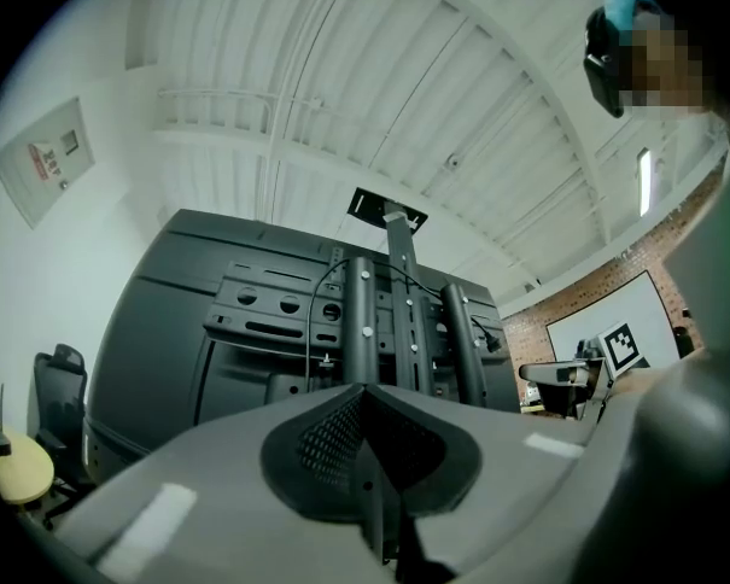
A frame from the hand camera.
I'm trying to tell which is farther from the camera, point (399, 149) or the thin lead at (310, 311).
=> point (399, 149)
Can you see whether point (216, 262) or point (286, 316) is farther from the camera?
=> point (216, 262)
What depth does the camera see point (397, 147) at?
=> 123.0 cm
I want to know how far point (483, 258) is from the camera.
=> 236.9 cm
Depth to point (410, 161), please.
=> 132.2 cm
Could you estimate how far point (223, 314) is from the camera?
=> 21.4 cm
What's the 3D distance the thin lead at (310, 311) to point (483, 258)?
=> 281.8 cm
